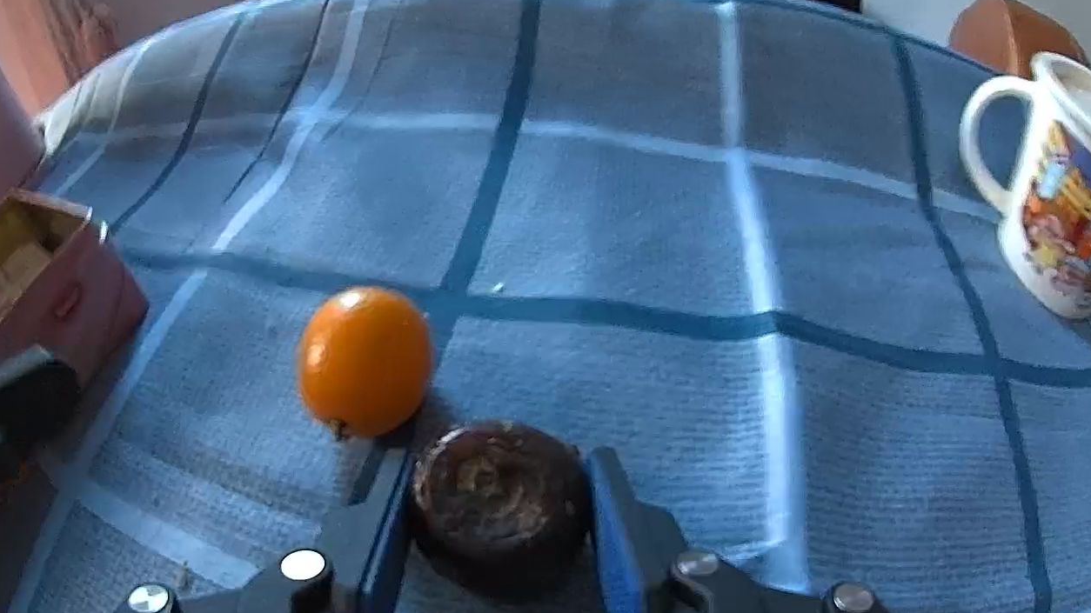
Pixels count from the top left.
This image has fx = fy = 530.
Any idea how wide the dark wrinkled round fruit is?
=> 3.7 centimetres
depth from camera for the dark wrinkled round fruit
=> 10.1 centimetres
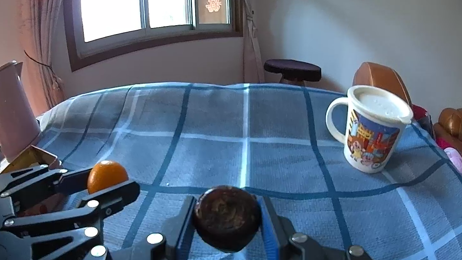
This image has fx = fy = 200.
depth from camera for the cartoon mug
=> 16.5 centimetres
